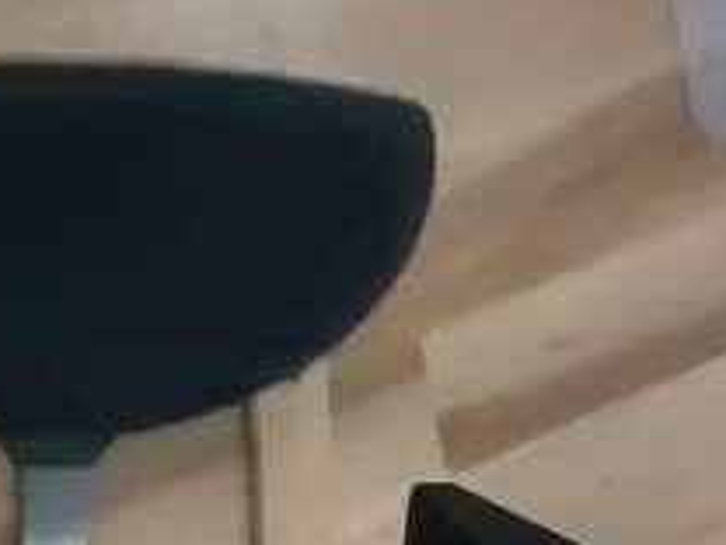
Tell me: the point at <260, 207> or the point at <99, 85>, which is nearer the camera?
the point at <99, 85>
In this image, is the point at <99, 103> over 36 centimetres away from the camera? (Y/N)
N
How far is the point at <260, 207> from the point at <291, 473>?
10.1 centimetres
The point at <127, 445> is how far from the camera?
27.6 centimetres
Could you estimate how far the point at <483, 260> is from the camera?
31.7 centimetres
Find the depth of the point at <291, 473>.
29.9 centimetres
